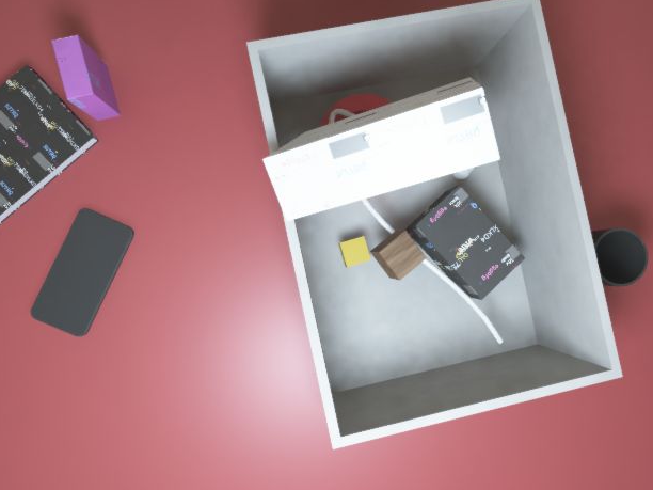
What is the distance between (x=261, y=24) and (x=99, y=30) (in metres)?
0.204

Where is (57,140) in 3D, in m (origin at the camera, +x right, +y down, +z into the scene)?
(-0.326, -0.127, 0.639)

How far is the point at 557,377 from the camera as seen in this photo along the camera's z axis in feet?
1.692

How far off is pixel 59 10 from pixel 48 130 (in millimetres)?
159

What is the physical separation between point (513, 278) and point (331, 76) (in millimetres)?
351

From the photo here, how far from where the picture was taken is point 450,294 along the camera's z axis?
2.182 feet

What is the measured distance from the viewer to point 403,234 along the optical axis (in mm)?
571

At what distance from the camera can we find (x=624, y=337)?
2.213 ft

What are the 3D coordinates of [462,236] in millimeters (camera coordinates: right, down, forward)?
(163, -10, 603)

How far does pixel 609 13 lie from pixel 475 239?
0.392m

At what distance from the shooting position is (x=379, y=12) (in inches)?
26.72

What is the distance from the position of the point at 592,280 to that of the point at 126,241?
53.8 cm

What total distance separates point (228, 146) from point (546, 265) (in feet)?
1.384

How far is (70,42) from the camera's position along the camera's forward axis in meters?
0.579

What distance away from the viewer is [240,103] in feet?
2.190

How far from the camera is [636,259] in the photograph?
0.599 meters

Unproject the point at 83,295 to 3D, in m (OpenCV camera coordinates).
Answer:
(-0.297, 0.062, 0.643)

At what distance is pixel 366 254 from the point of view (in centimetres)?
63.2
